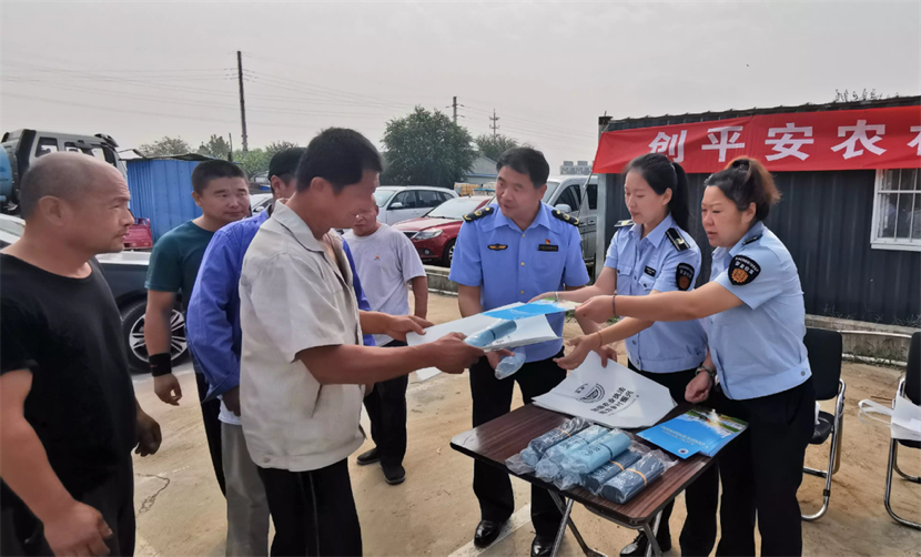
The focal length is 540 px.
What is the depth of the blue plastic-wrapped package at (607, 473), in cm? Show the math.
Endpoints: (586, 490), (634, 450)
Physical span ≈ 16.7 cm
Apparent span = √((634 − 586)² + (490 − 450)²) = 62 px
Depth = focal length × physical span ÷ apparent span = 540 × 16.7 ÷ 62 = 145.5 cm
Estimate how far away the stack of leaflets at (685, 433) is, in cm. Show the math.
Endpoints: (637, 434), (746, 423)
Physical span ≈ 34.8 cm
Apparent span = √((746 − 637)² + (434 − 423)²) = 110 px
Depth = focal length × physical span ÷ apparent span = 540 × 34.8 ÷ 110 = 170.8 cm
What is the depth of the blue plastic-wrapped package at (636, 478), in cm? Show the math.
Endpoints: (605, 499), (662, 460)
Physical span ≈ 17.9 cm
Apparent span = √((662 − 605)² + (499 − 460)²) = 69 px
Depth = focal length × physical span ÷ apparent span = 540 × 17.9 ÷ 69 = 140.1 cm
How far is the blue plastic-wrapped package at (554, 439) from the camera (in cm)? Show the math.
Endpoints: (531, 451), (582, 419)
Physical span ≈ 18.2 cm
Apparent span = √((582 − 531)² + (451 − 419)²) = 60 px
Depth = focal length × physical span ÷ apparent span = 540 × 18.2 ÷ 60 = 163.8 cm
